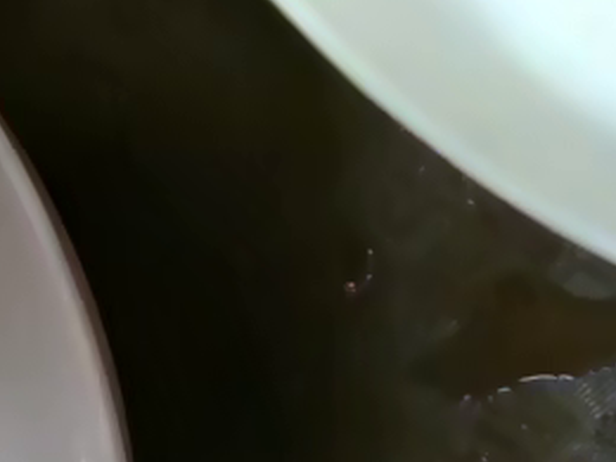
Need depth of point (183, 133) from the camera. (in centimeters) A rough figure will do. Number only.
9
Please report the distance between the lens and point (112, 401). (in centimeters) A rough figure will do. Number only.
10
How much is the distance from point (183, 133) to point (20, 437) (centimeters)? A rough figure will do. Number only.
5
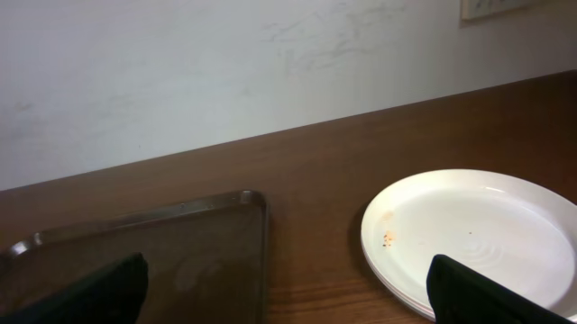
Need depth of point (536, 97) from the camera. (in centimeters) A rough figure will do. Number only.
51
Please report the distance between the lens and point (340, 258). (in centimeters) A rough figure will do. Number only.
30
How much is the distance from point (536, 97) to point (343, 75) (centimeters)? A rough figure will do. Number only.
34
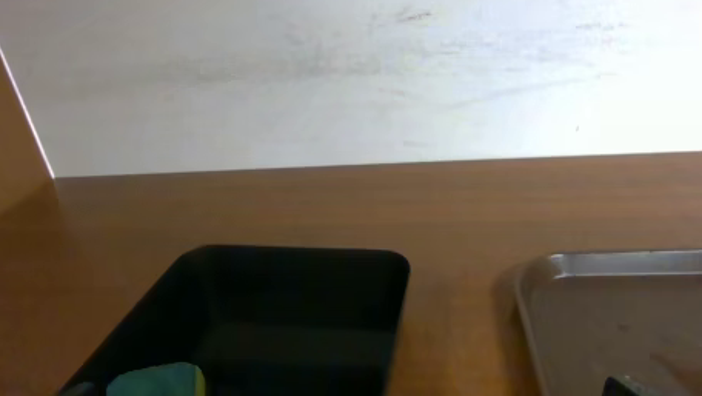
Need depth of point (2, 50) from the camera. (in centimeters) A rough figure will do. Number only.
65
Please report the distance between the lens and point (76, 302). (in centimeters) A rough figure will do. Number only.
43
How much is the distance from point (513, 97) to point (60, 369) (centimeters)? A rough figure will do. Number only.
52
